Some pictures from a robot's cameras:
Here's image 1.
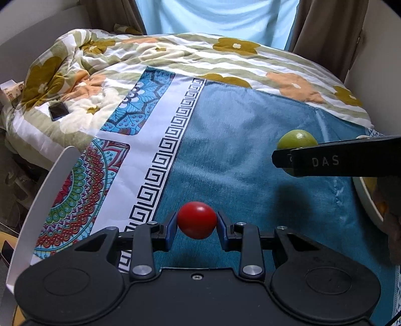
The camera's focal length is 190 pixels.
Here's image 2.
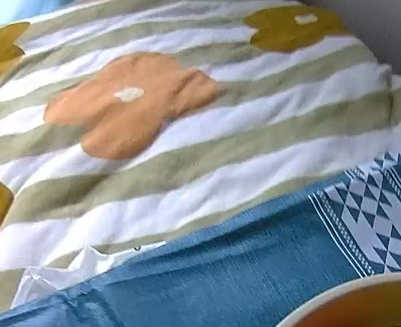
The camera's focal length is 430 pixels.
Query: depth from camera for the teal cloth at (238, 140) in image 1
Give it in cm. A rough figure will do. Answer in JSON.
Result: {"result_cm": 25}
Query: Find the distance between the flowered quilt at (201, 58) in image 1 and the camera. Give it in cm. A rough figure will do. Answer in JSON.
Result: {"result_cm": 83}
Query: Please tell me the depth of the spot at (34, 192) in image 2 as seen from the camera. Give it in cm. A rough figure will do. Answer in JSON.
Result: {"result_cm": 58}
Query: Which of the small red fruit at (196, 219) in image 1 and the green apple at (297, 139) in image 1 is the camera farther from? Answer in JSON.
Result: {"result": "green apple"}
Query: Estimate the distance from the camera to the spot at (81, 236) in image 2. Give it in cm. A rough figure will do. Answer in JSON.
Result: {"result_cm": 53}
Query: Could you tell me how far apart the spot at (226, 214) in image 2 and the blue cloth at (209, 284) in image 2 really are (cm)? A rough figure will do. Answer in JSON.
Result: {"result_cm": 29}
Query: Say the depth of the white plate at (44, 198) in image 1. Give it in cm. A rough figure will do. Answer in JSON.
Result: {"result_cm": 16}
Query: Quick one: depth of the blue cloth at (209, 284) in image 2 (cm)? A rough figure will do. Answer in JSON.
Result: {"result_cm": 24}
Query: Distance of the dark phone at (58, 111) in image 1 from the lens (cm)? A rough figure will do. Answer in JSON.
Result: {"result_cm": 58}
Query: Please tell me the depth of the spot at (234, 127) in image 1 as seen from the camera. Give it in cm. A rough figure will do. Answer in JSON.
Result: {"result_cm": 27}
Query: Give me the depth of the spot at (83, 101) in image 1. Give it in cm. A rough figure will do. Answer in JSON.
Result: {"result_cm": 62}
